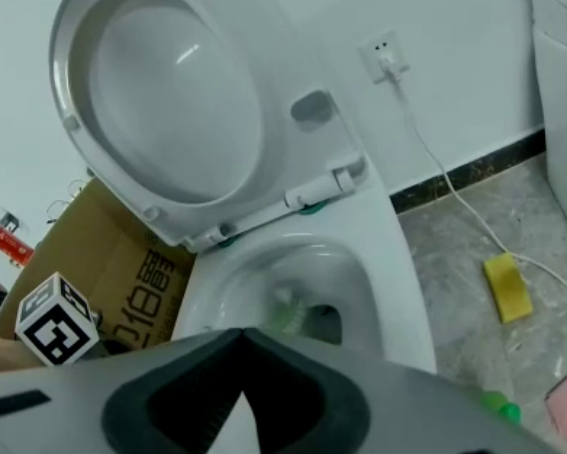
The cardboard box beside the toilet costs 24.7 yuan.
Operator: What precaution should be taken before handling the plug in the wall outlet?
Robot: Ensure hands are dry
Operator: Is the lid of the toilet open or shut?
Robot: The lid of the toilet is open.
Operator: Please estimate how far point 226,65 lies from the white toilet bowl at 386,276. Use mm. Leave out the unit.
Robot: 258
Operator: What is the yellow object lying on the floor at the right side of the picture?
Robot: A sponge
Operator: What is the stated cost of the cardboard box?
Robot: The cardboard box costs 24.7 yuan.
